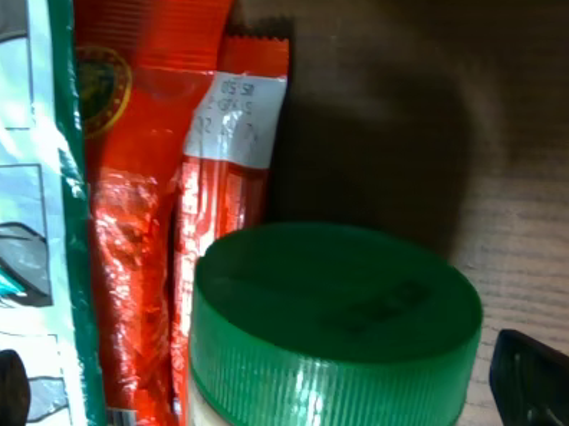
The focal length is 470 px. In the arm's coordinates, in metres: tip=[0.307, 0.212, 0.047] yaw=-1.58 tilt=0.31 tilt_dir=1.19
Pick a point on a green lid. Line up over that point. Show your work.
Green lid: pixel (335, 334)
Where the gripper would land: (246, 382)
Error right in the image ≈ 0.017 m
Error up in the image ≈ 0.013 m
Image right, in the arm's axes = (cos(yaw), sin(yaw)) = (cos(-1.58), sin(-1.58)) = (-0.009, -1.000)
Image up, in the arm's axes = (-sin(yaw), cos(yaw)) = (1.000, -0.009)
Move = error right × image right + error up × image up = 0.017 × (-0.009, -1.000) + 0.013 × (1.000, -0.009) = (0.013, -0.017) m
Target = tip + move = (0.307, 0.212) + (0.013, -0.017) = (0.320, 0.195) m
Length of the move = √(0.013² + (-0.017)²) = 0.021 m
Lined up to begin with (within 0.02 m)? 0.021 ≥ 0.02, so no
